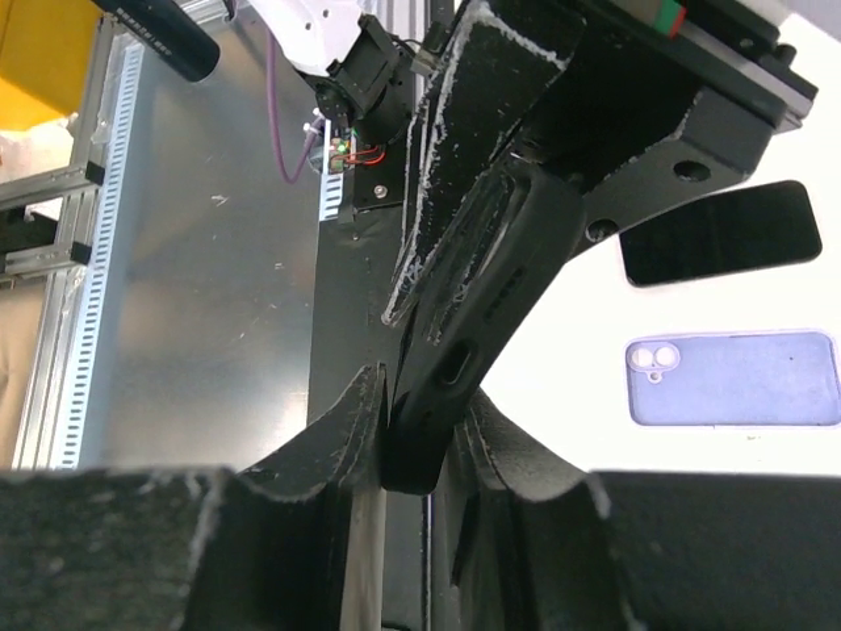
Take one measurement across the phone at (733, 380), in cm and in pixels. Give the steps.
Physical size ≈ 7.1 cm
Edge pixels: (733, 334), (733, 425)
Size in the image = 425 − 334 = 91 px
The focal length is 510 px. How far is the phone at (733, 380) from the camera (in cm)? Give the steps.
Distance = focal length × physical size ÷ size in the image = 510 × 7.1 ÷ 91 = 39.8 cm
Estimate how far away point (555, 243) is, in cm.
9.9
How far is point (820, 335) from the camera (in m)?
0.386
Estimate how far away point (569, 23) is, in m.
0.103
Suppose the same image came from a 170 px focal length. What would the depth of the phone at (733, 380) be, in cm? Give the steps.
Distance = focal length × physical size ÷ size in the image = 170 × 7.1 ÷ 91 = 13.3 cm
